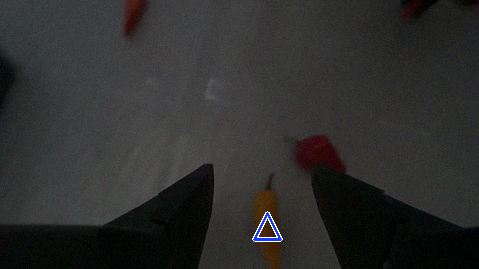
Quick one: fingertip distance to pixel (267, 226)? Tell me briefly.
Approximately 6.4 cm.

